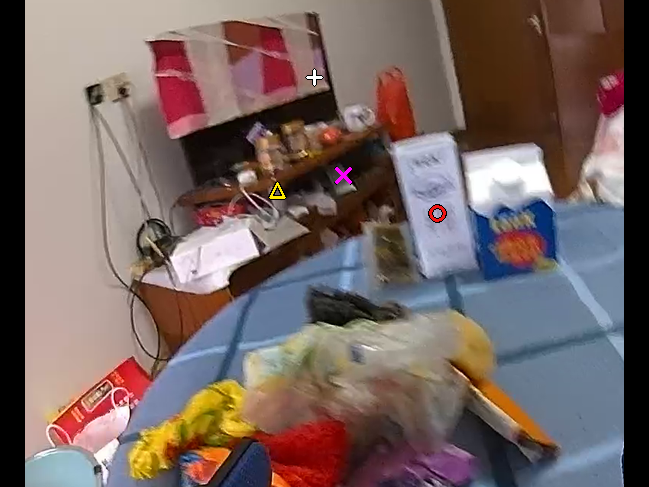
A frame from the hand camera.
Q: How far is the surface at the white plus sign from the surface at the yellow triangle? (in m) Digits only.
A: 0.81
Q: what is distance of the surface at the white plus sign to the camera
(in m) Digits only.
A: 2.04
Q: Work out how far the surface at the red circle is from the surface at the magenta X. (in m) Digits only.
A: 1.47
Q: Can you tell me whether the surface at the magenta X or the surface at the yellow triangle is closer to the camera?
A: surface at the yellow triangle
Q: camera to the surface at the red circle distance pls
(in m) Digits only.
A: 0.43
